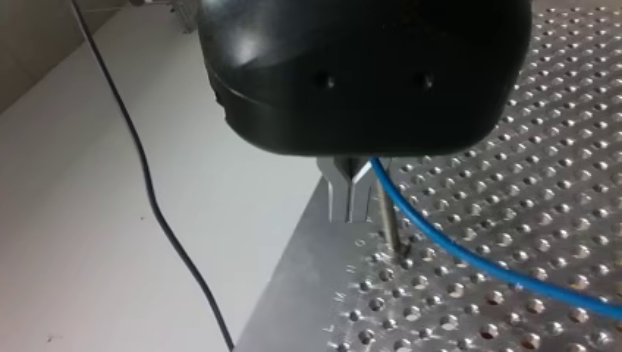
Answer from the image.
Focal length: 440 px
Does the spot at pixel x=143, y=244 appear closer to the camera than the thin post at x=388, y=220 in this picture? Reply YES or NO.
NO

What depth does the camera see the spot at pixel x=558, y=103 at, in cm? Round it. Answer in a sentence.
Relative to the camera, the spot at pixel x=558, y=103 sits at a depth of 33 centimeters.

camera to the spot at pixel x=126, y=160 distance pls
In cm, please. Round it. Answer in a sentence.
The photo places the spot at pixel x=126, y=160 at a depth of 156 centimeters.

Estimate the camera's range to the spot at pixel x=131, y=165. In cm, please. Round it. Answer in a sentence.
The spot at pixel x=131, y=165 appears at a camera distance of 154 centimeters.

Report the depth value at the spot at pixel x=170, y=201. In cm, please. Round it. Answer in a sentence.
The spot at pixel x=170, y=201 has a depth from the camera of 137 centimeters.

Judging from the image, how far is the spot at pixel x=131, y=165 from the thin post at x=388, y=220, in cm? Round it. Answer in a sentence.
As the crow flies, the spot at pixel x=131, y=165 to the thin post at x=388, y=220 is 145 centimeters.

